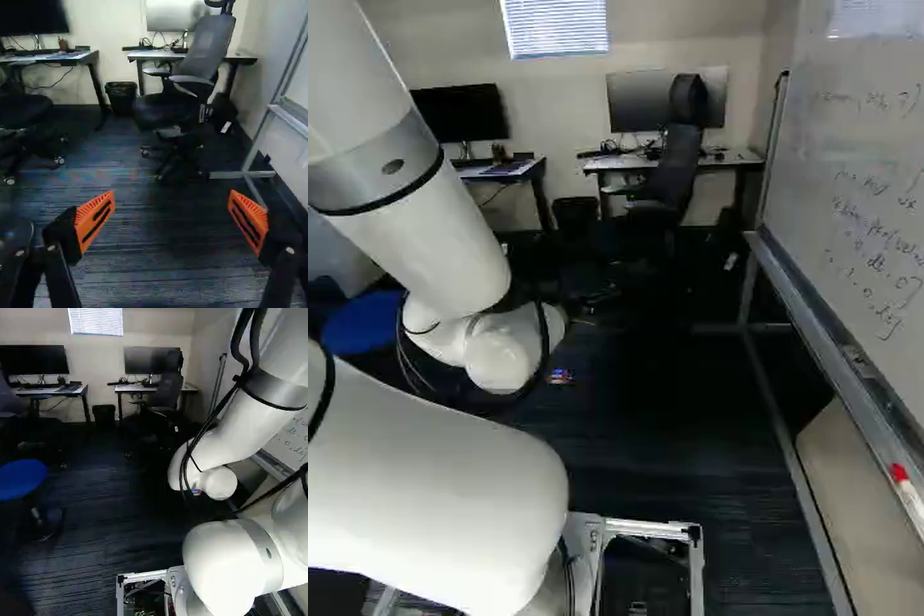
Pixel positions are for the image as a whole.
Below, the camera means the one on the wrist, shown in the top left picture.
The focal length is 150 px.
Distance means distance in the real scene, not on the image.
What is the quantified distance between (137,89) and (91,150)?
41.49 inches

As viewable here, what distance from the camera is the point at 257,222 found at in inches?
4.54

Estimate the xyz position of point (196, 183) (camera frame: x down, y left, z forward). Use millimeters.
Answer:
(241, -347, 1228)

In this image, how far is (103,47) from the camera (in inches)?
72.09

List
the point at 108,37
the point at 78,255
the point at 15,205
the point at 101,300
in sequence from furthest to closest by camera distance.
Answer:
the point at 108,37 > the point at 15,205 > the point at 101,300 > the point at 78,255

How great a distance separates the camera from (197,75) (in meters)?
0.992

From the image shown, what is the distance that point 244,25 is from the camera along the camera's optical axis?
1.660 m

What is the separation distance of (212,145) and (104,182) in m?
1.133

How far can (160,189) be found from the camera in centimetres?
120.2

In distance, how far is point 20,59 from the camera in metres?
1.473

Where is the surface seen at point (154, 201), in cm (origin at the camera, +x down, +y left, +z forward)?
(34.9, -0.4, 112.4)

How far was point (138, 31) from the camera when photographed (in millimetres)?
1720

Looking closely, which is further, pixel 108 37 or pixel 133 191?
pixel 108 37

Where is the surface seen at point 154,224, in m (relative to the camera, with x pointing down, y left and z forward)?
(0.465, -0.003, 0.989)

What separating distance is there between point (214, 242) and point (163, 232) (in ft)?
1.043

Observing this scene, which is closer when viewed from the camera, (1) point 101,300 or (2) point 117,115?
(1) point 101,300

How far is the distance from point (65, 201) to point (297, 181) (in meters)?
1.653

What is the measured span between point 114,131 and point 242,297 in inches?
71.27

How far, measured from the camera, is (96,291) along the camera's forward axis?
2.469 feet

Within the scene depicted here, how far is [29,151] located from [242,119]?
2.208 meters

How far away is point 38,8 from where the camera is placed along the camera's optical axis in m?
1.537

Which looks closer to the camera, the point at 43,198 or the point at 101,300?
the point at 101,300

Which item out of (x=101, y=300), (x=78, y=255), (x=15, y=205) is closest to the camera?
(x=78, y=255)
